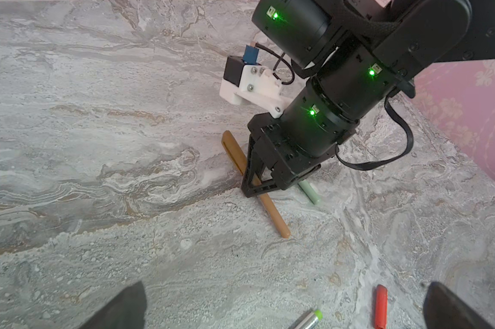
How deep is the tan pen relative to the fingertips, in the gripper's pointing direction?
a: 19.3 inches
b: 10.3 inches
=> b
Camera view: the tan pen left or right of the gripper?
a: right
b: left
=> b
